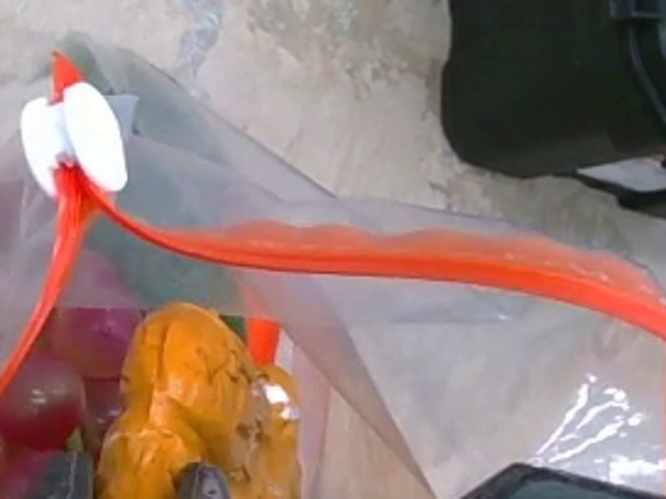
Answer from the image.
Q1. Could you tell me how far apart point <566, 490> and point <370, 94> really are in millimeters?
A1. 350

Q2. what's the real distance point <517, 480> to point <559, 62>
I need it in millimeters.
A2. 319

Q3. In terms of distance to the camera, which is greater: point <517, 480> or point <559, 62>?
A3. point <559, 62>

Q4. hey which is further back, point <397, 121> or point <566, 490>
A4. point <397, 121>

